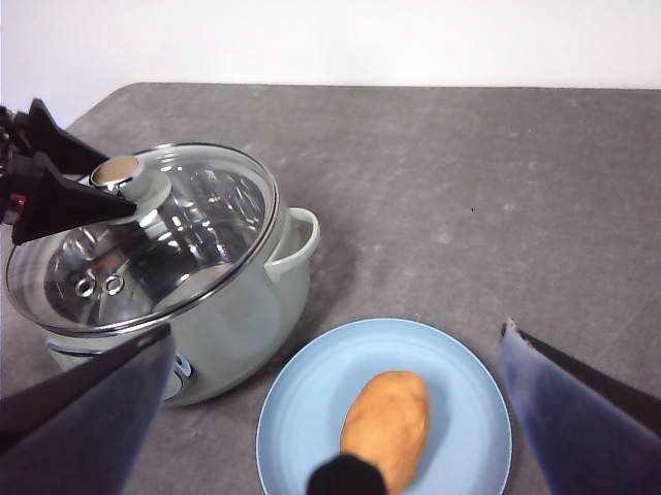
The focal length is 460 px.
To move the plate @ (467, 458) farther from the frame's centre, would a left or right pan of the camera help?
left
To guard the potato @ (386, 423) against a sideways collision with the lid @ (120, 273), on which side of the potato @ (386, 423) should a bumper go, right or left?
left
If someone said the lid @ (120, 273) is to the right of the potato @ (386, 423) in this photo, would they be wrong?
yes
Starting from the centre of the picture, which direction leads away from the plate @ (467, 458), left or right?
left
